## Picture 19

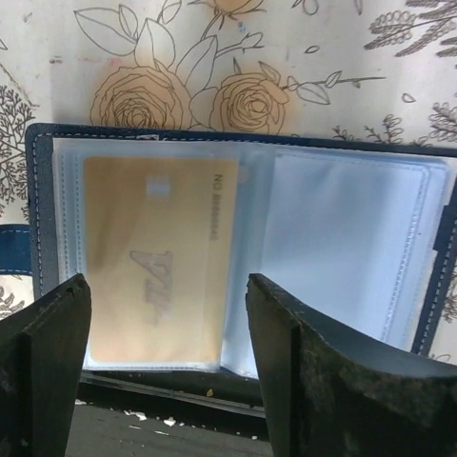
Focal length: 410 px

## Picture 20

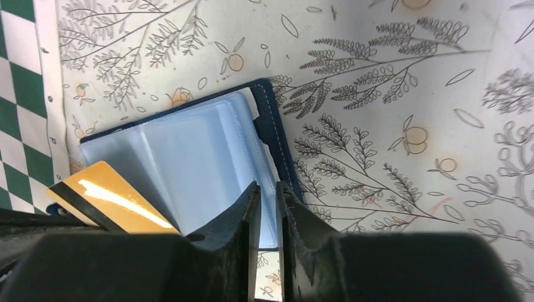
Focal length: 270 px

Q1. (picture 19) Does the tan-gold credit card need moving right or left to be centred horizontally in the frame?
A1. right

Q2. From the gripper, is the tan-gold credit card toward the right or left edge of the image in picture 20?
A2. left

